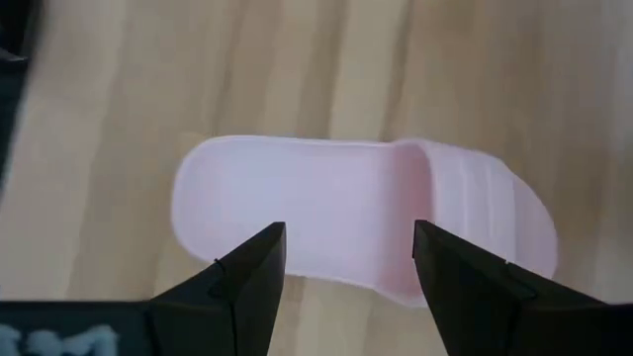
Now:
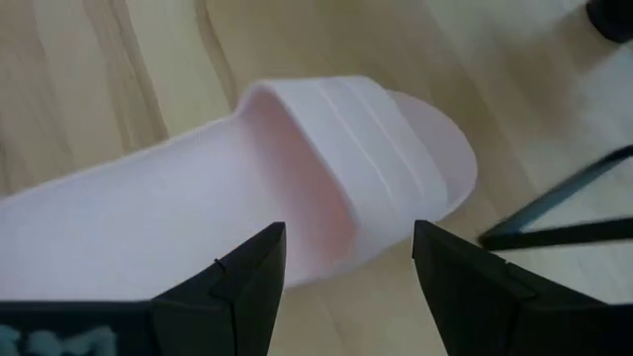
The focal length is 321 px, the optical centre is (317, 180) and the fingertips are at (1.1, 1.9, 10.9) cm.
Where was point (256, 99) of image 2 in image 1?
[409, 147]
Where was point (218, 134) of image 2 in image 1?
[363, 154]
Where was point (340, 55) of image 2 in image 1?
[498, 132]
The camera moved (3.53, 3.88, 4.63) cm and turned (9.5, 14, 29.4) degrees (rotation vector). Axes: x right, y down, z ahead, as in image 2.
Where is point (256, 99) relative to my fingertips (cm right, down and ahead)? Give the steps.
In image 1: (409, 147)
Lens distortion: small
With the camera's turn undone = (409, 147) rotated by (-9.5, -14, -29.4) degrees = (317, 179)
Parallax in y = 179 - 99 = 80 px
Pixels from centre = 179 - 180 = -1 px
Depth = (focal length * move down - pixels from centre * move ahead) / parallax = (321 * 3.88 - (-1) * 4.63) / 80 = (1245.48 - (-4.63)) / 80 = 1250.11 / 80 = 15.6 cm
Right of the camera = (x - centre x) * depth / focal length = (256 - 317) * 15.6 / 321 = -3.0 cm
Down from the camera = (y - centre y) * depth / focal length = (99 - 180) * 15.6 / 321 = -3.9 cm
Offset = (right, down, depth) - fingertips = (-3.0, -3.9, 15.6) - (1.1, 1.9, 10.9) = (-4.1, -5.8, 4.7) cm
Between the fingers? no
